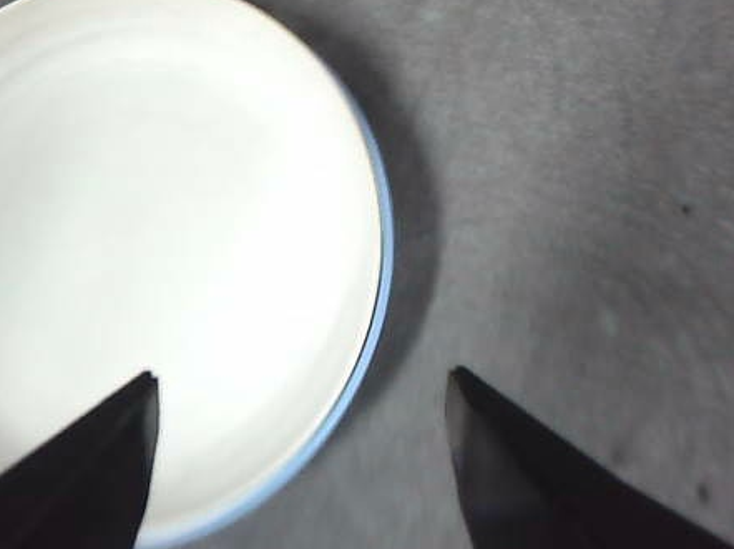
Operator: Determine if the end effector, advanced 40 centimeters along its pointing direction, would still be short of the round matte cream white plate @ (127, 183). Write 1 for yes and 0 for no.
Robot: 0
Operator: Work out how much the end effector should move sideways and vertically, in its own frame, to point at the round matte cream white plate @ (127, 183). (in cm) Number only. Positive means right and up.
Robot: -6.9, -2.2
